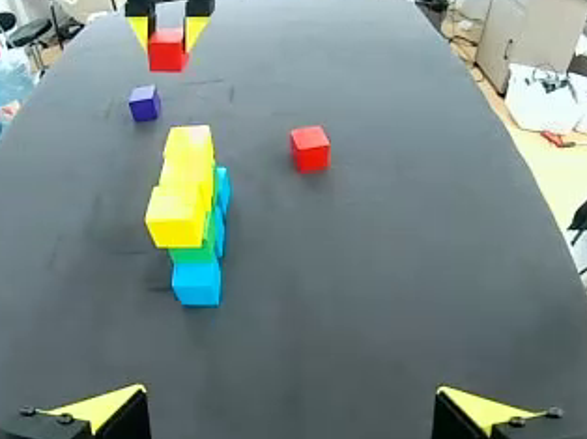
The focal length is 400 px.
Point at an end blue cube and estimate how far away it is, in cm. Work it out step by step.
Location: (193, 279)
Edge pixels: (172, 283), (219, 283)
Apparent span = 219 - 172 = 47 px
Actual span ≈ 3.4 cm
Distance = focal length × actual span / apparent span = 400 × 3.4 / 47 = 28.9 cm
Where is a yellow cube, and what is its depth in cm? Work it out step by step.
Location: (172, 212)
Edge pixels: (176, 185), (176, 247)
Apparent span = 247 - 185 = 62 px
Actual span ≈ 4.0 cm
Distance = focal length × actual span / apparent span = 400 × 4.0 / 62 = 25.8 cm
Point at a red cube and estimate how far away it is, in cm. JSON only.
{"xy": [311, 142], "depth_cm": 36.0}
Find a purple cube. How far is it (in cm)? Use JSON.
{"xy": [144, 99], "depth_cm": 41.0}
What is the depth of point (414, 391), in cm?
25.6
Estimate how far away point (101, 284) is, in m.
0.31
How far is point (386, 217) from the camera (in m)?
0.34
